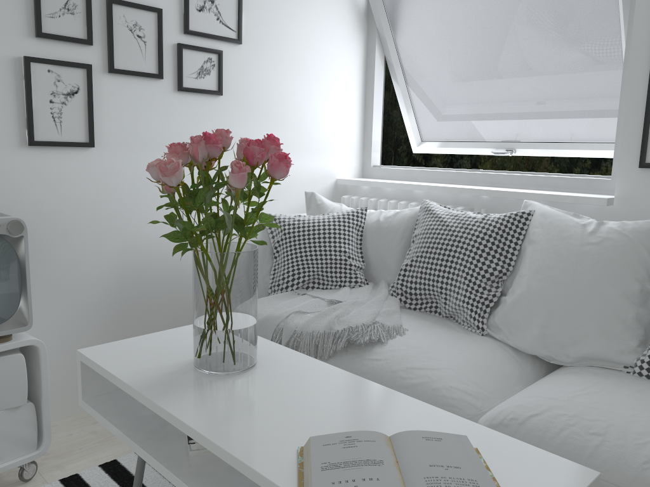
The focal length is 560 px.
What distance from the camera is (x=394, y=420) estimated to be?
1177mm

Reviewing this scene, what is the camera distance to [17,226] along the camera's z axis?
5.37ft

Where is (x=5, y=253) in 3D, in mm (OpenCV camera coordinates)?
(-939, 31, 1655)

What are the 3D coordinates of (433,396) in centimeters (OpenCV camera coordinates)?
(30, 43, 159)

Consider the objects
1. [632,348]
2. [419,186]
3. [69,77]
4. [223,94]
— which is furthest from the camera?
[419,186]

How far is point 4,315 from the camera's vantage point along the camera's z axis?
1.68m

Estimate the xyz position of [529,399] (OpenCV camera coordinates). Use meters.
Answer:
(0.54, 0.41, 1.49)

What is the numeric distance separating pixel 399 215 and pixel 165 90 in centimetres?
112

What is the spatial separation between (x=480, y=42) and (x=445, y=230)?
116cm

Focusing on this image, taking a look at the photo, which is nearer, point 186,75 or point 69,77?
point 69,77

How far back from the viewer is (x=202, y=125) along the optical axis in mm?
2481

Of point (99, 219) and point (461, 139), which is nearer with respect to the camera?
point (99, 219)

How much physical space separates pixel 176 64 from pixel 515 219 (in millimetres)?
1507

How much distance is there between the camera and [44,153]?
2043mm

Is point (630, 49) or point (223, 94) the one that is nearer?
point (630, 49)

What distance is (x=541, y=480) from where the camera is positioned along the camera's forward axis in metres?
0.97

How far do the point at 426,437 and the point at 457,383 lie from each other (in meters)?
0.61

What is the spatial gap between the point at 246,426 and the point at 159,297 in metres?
1.43

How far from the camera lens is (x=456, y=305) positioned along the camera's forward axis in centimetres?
204

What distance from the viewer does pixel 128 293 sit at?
2.34 meters

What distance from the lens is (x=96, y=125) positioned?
2159 mm

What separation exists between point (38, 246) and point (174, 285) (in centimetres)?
60

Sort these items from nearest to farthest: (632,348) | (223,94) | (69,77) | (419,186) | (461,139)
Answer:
(632,348), (69,77), (223,94), (419,186), (461,139)
